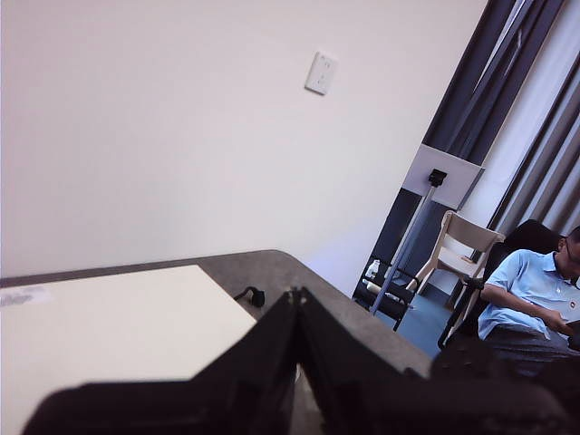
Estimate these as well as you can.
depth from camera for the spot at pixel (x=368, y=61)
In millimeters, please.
approx. 1016 mm
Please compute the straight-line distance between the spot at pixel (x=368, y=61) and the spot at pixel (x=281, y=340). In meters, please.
approx. 1.027 m
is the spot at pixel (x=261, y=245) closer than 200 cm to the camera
yes
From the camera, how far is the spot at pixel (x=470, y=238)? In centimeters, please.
approx. 231.8 cm
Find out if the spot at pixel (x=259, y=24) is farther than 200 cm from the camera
no
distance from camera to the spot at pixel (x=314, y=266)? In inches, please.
approx. 52.9 in
